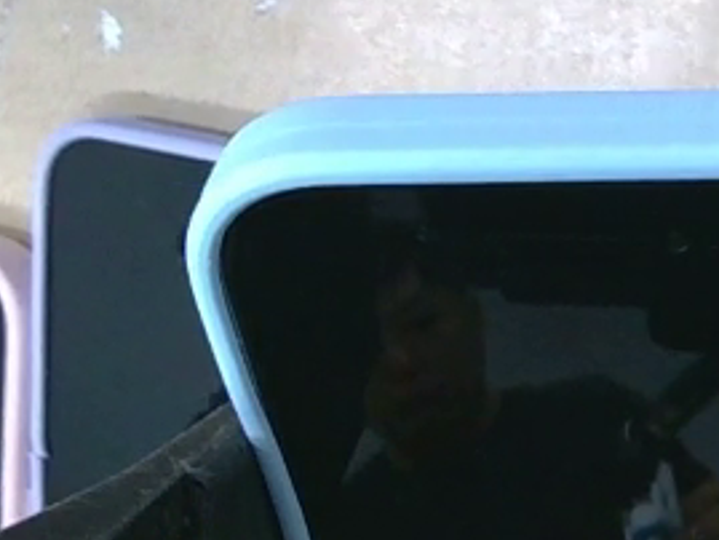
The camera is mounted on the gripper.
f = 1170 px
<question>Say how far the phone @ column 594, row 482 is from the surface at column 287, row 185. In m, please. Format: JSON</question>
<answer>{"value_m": 0.046}</answer>
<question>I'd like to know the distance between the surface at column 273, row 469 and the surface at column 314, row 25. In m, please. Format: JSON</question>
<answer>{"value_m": 0.106}</answer>
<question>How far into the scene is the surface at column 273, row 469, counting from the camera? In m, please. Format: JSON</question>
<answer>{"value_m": 0.127}</answer>
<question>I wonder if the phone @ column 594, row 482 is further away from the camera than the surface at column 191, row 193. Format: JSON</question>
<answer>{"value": false}</answer>
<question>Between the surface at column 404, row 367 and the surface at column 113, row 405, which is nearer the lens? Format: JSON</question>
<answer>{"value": "surface at column 404, row 367"}</answer>
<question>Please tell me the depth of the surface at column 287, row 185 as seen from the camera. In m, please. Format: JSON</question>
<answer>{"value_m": 0.103}</answer>
